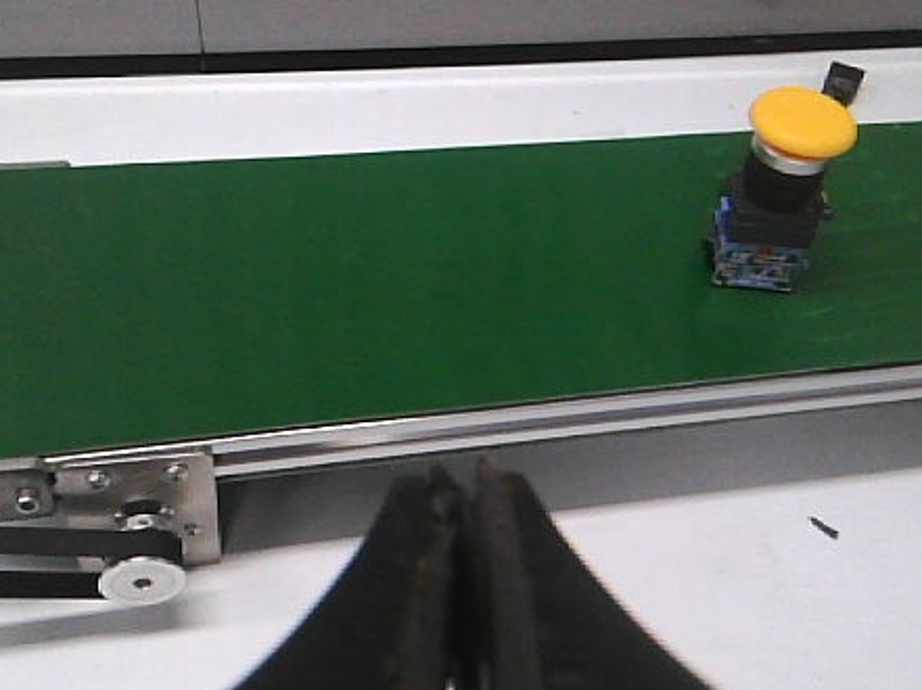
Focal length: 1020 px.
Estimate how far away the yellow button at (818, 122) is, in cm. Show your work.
Actual span ≈ 3.7 cm
Edge pixels: (751, 122), (856, 122)
Span in the image = 856 - 751 = 105 px
Depth = focal length * actual span / span in the image = 1020 * 3.7 / 105 = 35.9 cm
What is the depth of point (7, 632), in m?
0.357
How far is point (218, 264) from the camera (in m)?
0.398
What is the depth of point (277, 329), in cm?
37.6
